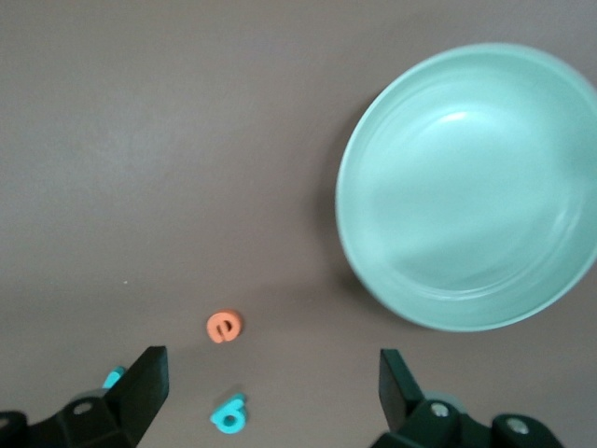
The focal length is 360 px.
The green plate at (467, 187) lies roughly 19 cm from the fingertips.
